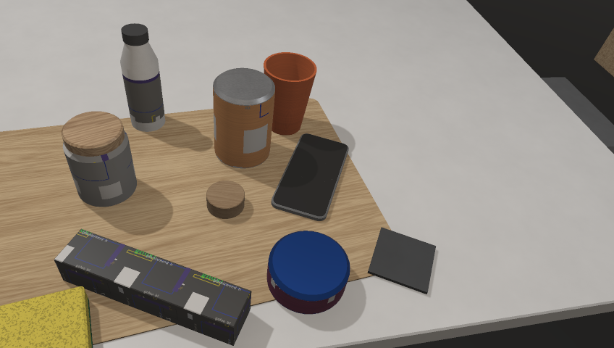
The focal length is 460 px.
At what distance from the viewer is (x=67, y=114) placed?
64.2 centimetres

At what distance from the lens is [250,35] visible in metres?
0.853

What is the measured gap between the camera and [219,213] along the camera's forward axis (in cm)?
53.8

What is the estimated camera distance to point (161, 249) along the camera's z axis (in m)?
0.506

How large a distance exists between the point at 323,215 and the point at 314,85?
28.6 cm

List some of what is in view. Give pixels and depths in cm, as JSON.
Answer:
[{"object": "cup", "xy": [289, 90], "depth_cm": 59.9}, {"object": "cylinder", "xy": [225, 199], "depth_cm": 54.0}, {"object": "can", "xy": [242, 117], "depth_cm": 54.2}, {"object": "phone", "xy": [310, 177], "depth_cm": 59.8}]

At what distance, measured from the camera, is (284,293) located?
0.453 metres

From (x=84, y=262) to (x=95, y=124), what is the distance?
0.483 ft

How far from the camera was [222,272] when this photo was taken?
1.623 ft

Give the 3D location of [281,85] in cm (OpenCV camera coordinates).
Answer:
(-3.3, -11.3, 59.5)

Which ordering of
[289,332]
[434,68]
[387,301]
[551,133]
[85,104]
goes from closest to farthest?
[289,332] → [387,301] → [85,104] → [551,133] → [434,68]

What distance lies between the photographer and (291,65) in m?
0.646

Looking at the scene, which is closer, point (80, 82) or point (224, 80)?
point (224, 80)

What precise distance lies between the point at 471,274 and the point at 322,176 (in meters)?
0.214

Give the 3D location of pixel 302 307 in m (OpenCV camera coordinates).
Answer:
(-0.005, 0.132, 0.459)

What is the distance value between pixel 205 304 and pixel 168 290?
1.48 inches

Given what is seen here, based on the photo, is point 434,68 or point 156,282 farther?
point 434,68

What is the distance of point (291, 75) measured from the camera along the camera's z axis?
65.4 centimetres
